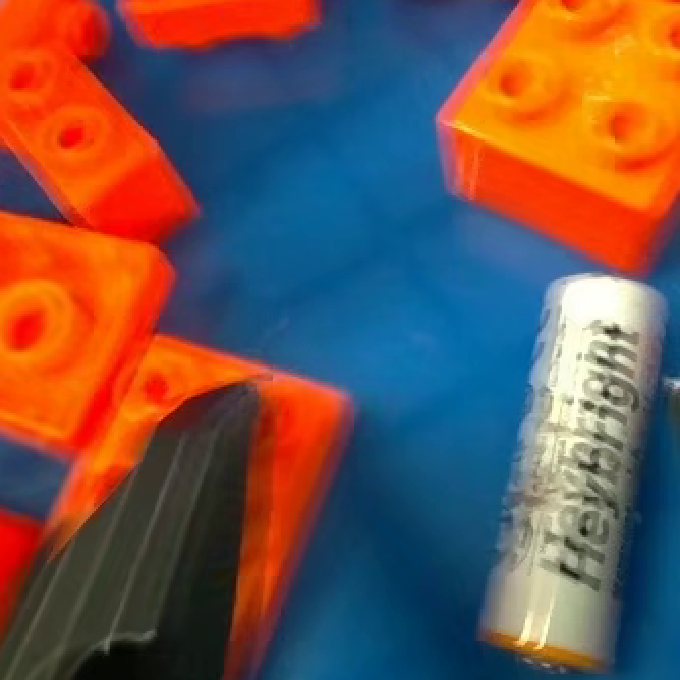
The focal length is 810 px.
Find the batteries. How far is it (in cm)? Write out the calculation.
Location: (573, 465)
Endpoints: (542, 663), (607, 276)
Size in pixels = √((607 − 542)² + (663 − 276)²) = 392 px
True size ≈ 5.0 cm
Distance = focal length × true size / size in pixels = 810 × 5.0 / 392 = 10.3 cm
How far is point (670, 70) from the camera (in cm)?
10.8
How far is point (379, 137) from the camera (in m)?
0.13
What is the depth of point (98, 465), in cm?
10.3
